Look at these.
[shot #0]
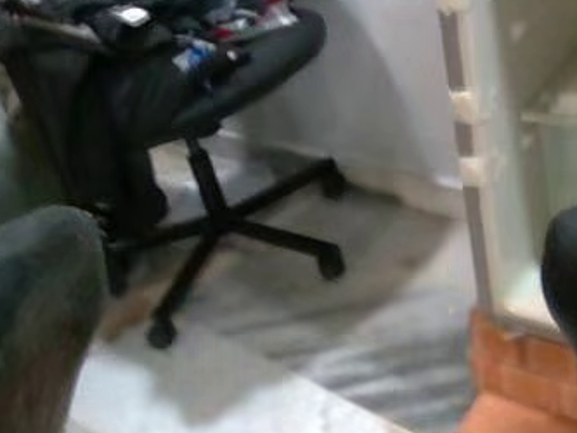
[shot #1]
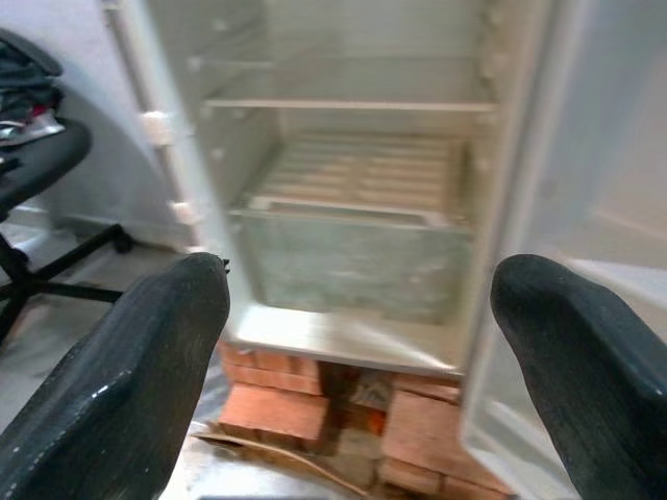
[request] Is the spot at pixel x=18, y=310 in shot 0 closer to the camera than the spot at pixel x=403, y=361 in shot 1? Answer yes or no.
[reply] yes
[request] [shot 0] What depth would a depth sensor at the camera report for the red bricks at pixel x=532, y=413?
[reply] 94.2 centimetres
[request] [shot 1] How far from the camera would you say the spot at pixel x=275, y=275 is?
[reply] 77.7 centimetres
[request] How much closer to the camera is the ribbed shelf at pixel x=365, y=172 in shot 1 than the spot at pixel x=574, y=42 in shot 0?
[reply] 14.3 centimetres
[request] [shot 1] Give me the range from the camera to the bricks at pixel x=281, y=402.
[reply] 85.8 centimetres
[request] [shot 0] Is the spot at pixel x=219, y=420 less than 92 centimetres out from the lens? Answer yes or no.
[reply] no
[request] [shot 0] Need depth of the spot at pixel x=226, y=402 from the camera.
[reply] 119.7 centimetres
